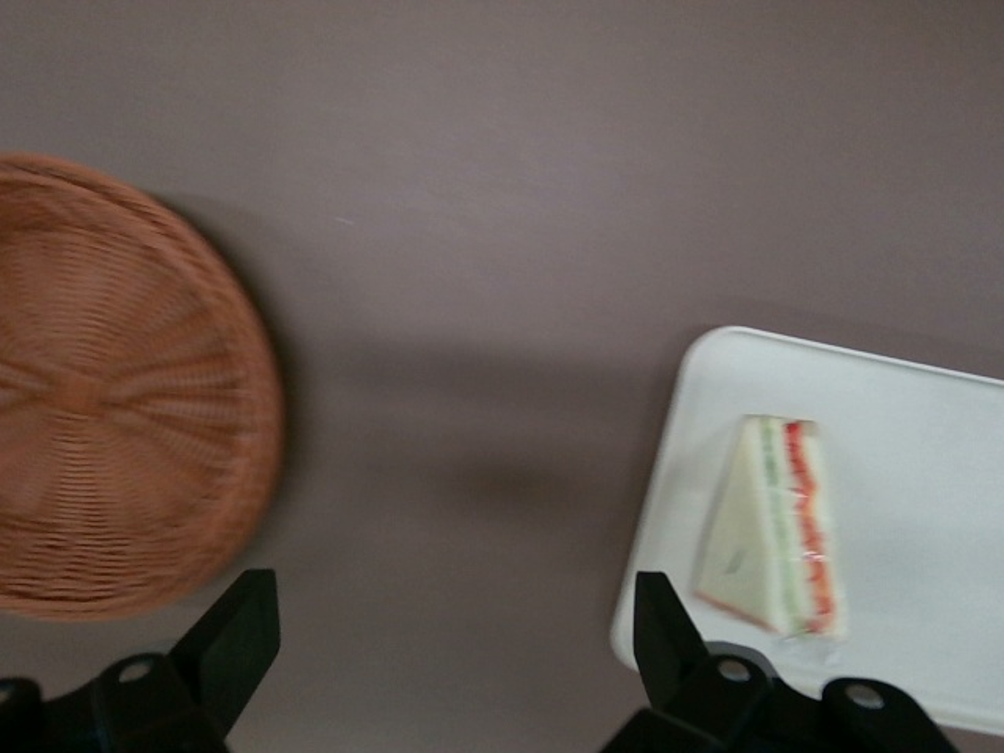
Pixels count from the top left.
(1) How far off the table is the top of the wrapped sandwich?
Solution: Approx. 0.106m.
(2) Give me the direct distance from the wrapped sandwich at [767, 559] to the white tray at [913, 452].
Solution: Approx. 0.162m.
